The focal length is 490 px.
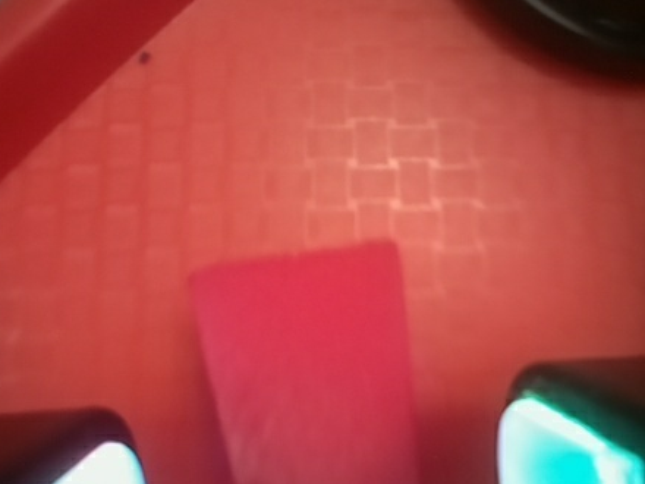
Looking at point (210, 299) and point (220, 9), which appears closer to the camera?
point (210, 299)

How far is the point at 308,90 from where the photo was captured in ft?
0.310

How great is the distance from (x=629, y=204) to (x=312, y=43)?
0.231 ft

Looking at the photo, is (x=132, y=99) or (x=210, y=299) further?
(x=132, y=99)

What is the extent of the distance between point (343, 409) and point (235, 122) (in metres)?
0.056

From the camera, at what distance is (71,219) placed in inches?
3.47

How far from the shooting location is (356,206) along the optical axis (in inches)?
3.58

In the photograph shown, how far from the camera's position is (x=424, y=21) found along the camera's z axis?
9.8 cm

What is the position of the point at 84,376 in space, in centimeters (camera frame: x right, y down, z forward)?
(-4.2, 2.4, 8.3)

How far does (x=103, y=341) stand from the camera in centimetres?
8.5

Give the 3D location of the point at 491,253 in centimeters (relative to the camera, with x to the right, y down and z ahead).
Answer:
(3.2, 0.2, 9.1)

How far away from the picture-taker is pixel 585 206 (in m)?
0.093

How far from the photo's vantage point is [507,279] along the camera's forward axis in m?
0.090

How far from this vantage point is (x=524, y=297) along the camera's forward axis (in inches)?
3.52

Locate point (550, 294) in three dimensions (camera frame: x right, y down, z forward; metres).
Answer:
(0.043, 0.010, 0.090)

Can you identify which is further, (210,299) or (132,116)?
(132,116)

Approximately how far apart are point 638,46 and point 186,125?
87mm

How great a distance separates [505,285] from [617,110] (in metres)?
0.044

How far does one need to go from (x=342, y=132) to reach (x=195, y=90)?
2.9cm

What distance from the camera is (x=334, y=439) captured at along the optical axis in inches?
2.76
